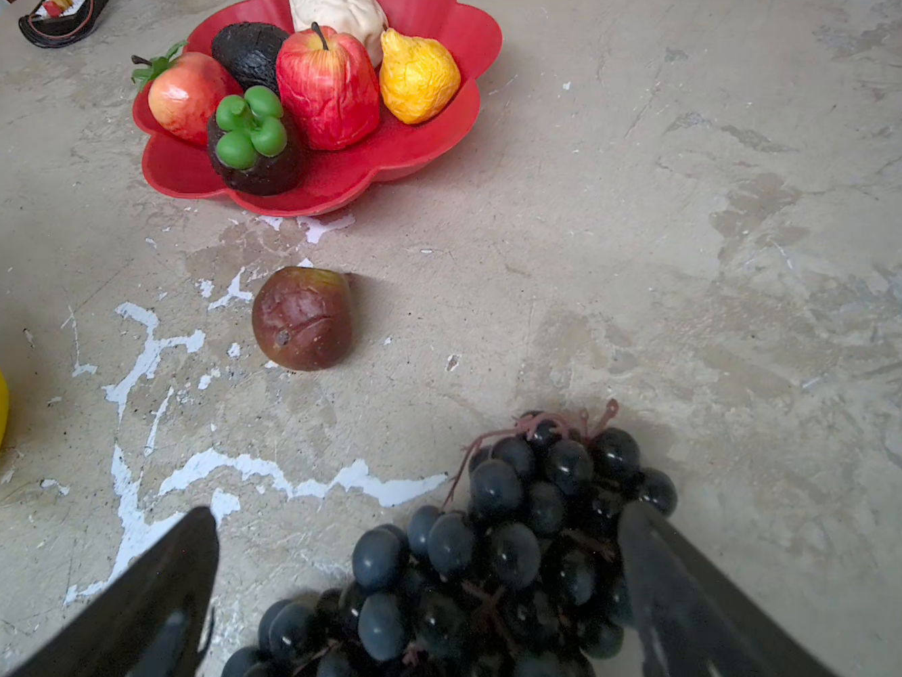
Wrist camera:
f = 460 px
<question>Relative to the brown fruit at x=305, y=301, does the dark avocado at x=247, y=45 belong to the background or the foreground of the shot?</question>
<answer>The background</answer>
<question>If the dark round fruit at x=567, y=456 drifted to the right in the image, would it gain clearance from the small yellow fruit at x=418, y=70?</question>
<answer>Yes</answer>
<question>After releasing the dark round fruit at x=567, y=456, which way in the camera image should the wrist move to get to the dark avocado, left or right?</question>
<answer>Left</answer>
<question>If a cord tied at the lens exactly reached the dark avocado, would it be too short for the brown fruit at x=305, y=301?</question>
<answer>No</answer>
<question>If the small yellow fruit at x=418, y=70 were exchanged with the dark avocado, would the small yellow fruit at x=418, y=70 have to travel rightward in the camera's view?</question>
<answer>No</answer>
<question>If this photo were printed and then turned round through a half circle, which side would the brown fruit at x=305, y=301 be on, right or left?</question>
<answer>Right</answer>
